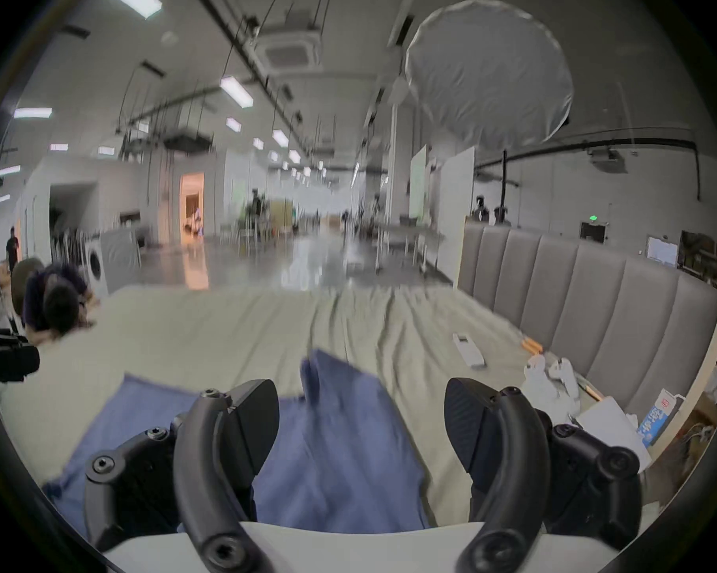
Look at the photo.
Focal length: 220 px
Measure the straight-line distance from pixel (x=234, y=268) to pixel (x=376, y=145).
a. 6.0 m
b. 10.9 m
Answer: a. 6.0 m
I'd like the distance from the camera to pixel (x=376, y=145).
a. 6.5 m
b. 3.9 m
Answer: a. 6.5 m
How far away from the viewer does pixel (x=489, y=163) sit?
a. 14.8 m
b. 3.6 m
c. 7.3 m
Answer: c. 7.3 m
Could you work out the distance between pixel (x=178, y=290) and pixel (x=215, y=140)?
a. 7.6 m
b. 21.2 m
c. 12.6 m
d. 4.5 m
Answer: a. 7.6 m
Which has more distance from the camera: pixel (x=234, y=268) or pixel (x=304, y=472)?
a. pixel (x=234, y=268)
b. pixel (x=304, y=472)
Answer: a. pixel (x=234, y=268)
